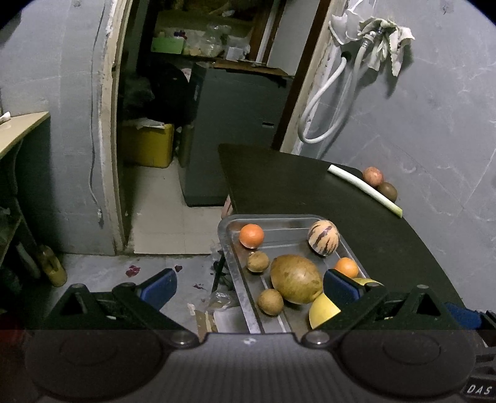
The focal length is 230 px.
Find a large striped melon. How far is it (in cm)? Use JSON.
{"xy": [322, 234], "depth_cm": 32.7}
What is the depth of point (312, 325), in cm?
22.5
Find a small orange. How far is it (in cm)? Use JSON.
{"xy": [347, 266], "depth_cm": 30.1}
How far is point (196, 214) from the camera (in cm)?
143.6
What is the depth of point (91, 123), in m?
0.62
